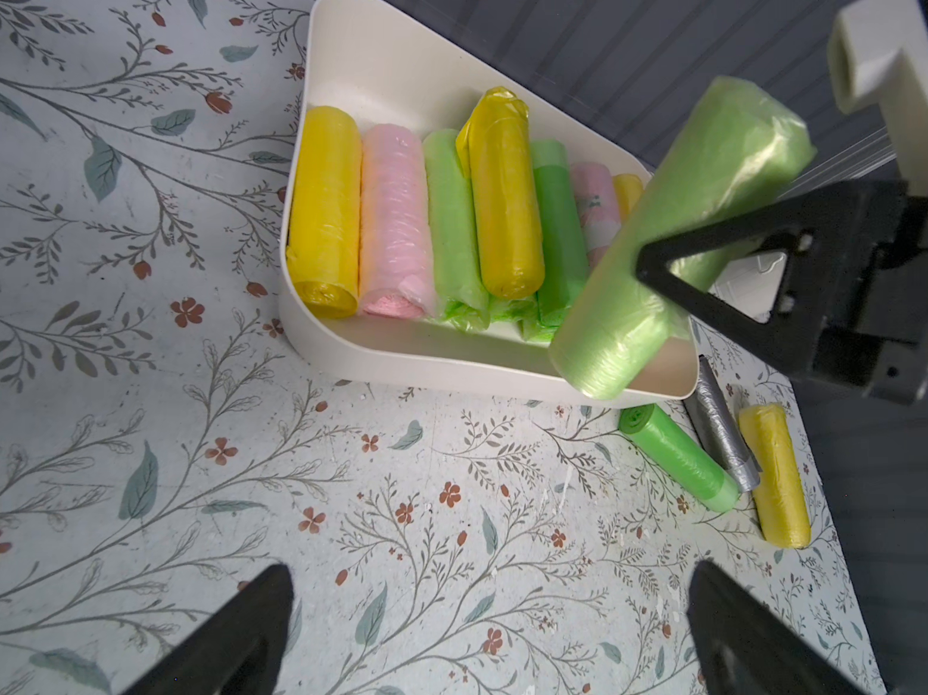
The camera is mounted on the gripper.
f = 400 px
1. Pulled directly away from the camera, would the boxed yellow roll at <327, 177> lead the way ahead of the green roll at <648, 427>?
No.
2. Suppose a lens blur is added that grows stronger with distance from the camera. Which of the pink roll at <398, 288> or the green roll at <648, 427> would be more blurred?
The green roll.
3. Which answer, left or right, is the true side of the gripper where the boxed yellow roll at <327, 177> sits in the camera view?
Left.
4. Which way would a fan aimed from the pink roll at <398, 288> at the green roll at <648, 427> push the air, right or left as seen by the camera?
Right.
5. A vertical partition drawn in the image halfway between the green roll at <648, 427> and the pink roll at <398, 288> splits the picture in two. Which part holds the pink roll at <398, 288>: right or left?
Left.
